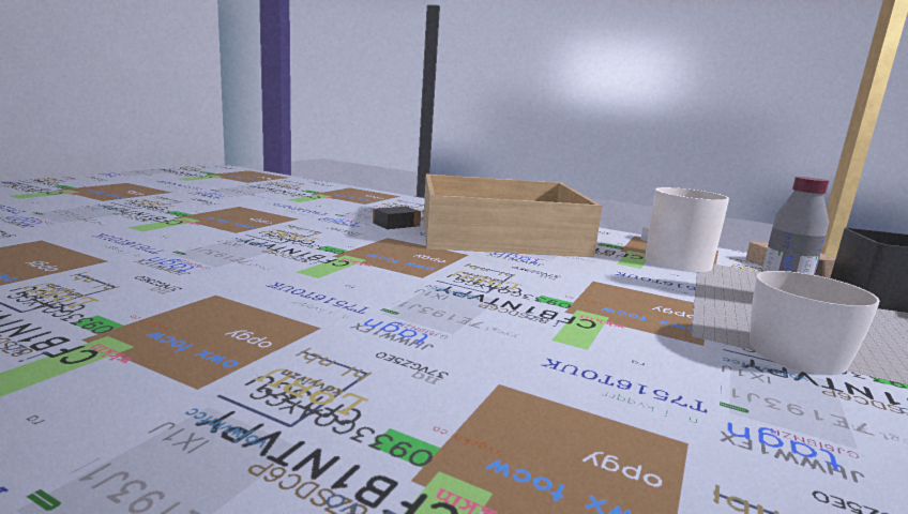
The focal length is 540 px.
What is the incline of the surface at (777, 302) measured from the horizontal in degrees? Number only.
87
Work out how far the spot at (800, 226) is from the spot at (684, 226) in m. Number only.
0.14
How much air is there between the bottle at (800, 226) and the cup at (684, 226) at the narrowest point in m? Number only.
0.08
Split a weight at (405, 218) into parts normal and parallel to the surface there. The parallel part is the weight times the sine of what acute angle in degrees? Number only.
89
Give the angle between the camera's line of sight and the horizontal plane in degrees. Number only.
16
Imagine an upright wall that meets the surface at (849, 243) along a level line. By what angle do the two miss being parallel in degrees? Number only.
0
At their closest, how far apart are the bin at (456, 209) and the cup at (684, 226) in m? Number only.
0.07
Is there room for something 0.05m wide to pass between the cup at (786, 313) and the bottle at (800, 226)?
yes
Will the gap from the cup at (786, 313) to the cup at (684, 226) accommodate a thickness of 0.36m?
no
